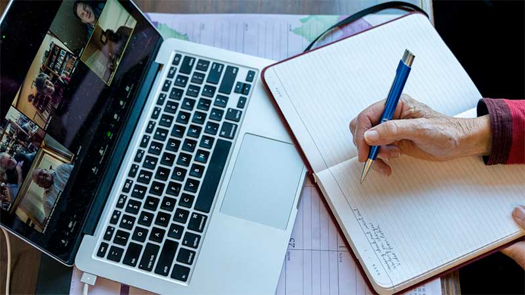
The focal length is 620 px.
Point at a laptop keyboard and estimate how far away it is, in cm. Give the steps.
Pixel: (177, 167)
Endpoints: (140, 269), (216, 61)
Size in the image = √((216 − 140)² + (269 − 61)²) = 221 px
Physical size ≈ 25.9 cm
Depth = focal length × physical size ÷ size in the image = 620 × 25.9 ÷ 221 = 72.7 cm
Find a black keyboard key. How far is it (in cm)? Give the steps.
Pixel: (212, 176)
Endpoints: (201, 210), (225, 140)
Size in the image = √((225 − 201)² + (210 − 140)²) = 74 px
Physical size ≈ 8.6 cm
Depth = focal length × physical size ÷ size in the image = 620 × 8.6 ÷ 74 = 72.1 cm
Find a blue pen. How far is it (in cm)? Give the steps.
Pixel: (390, 103)
Endpoints: (361, 183), (410, 52)
Size in the image = √((410 − 361)² + (183 − 52)²) = 140 px
Physical size ≈ 15.0 cm
Depth = focal length × physical size ÷ size in the image = 620 × 15.0 ÷ 140 = 66.4 cm
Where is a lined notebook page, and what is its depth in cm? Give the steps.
Pixel: (369, 81)
Endpoints: (281, 107), (454, 58)
Size in the image = √((454 − 281)² + (107 − 58)²) = 180 px
Physical size ≈ 21.8 cm
Depth = focal length × physical size ÷ size in the image = 620 × 21.8 ÷ 180 = 75.1 cm
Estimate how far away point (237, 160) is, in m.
0.731
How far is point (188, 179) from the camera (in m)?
0.717
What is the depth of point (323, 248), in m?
0.707
